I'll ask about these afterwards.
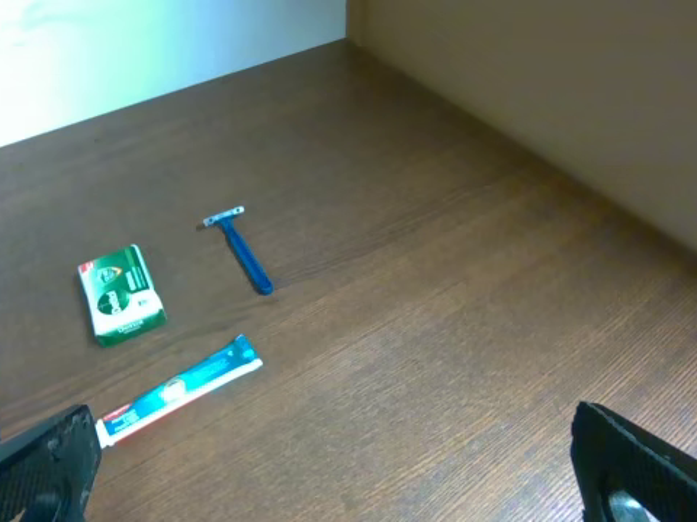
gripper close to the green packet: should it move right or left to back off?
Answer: Right
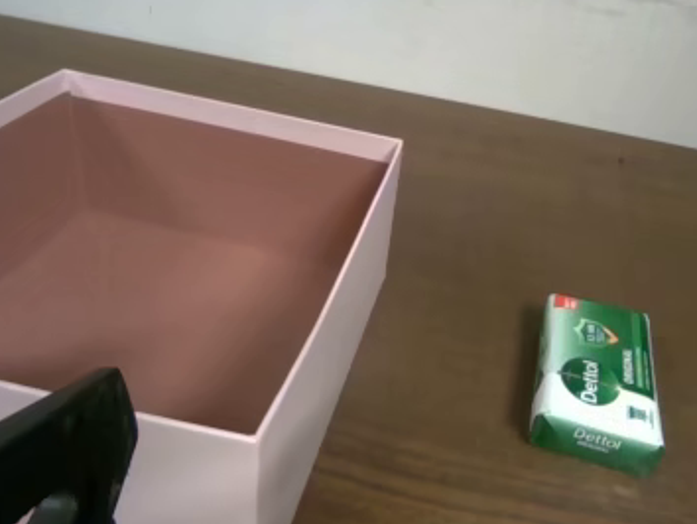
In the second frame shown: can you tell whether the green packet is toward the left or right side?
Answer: Right
